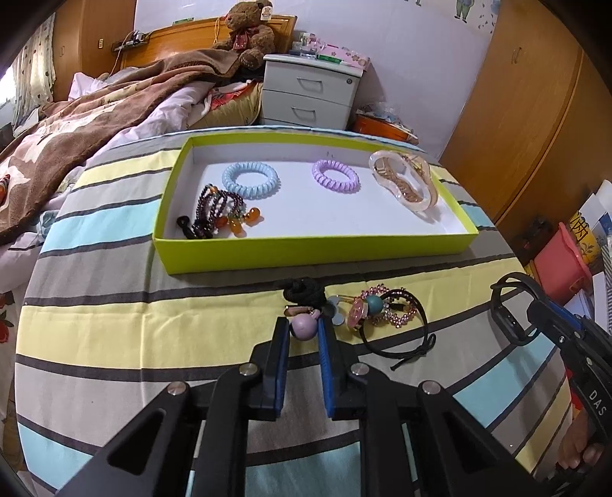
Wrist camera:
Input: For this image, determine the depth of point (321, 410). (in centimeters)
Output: 11.0 centimeters
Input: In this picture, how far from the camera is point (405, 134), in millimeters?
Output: 1002 millimeters
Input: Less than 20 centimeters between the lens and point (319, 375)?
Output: yes
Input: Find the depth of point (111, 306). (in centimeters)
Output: 11.7 centimeters
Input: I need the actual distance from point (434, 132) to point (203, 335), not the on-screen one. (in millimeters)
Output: 1534 millimeters
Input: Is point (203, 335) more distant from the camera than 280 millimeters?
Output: no
